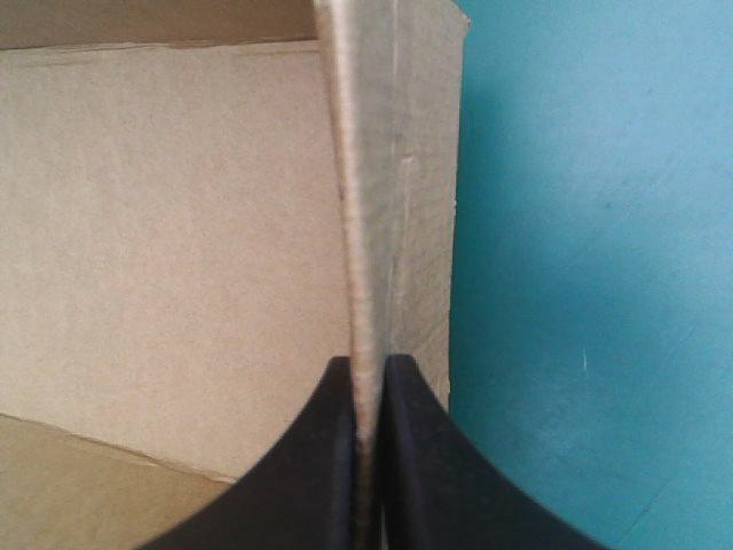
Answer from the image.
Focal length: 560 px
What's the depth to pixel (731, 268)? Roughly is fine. roughly 19 centimeters
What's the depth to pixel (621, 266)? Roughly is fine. roughly 20 centimeters
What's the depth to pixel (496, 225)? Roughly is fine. roughly 21 centimeters
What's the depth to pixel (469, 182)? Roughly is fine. roughly 22 centimeters
